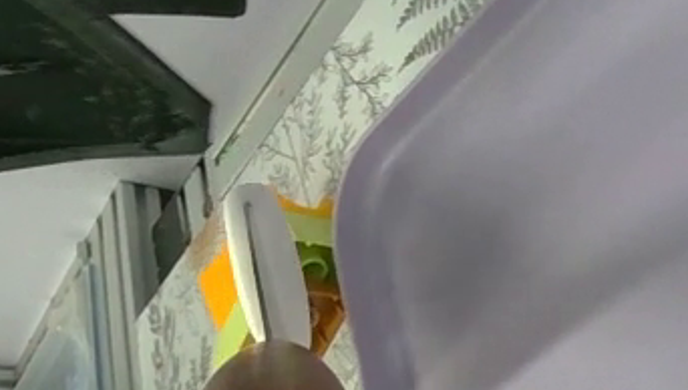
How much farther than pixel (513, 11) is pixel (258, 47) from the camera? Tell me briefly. Pixel (258, 47) sits 21.7 cm further back.
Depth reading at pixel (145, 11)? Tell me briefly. The camera is 29.3 cm from pixel (145, 11).
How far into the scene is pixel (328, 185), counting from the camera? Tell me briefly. Close to 36.8 cm.
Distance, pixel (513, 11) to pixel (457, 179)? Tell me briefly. Around 5.5 cm, point to point.
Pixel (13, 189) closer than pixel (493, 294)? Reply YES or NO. NO
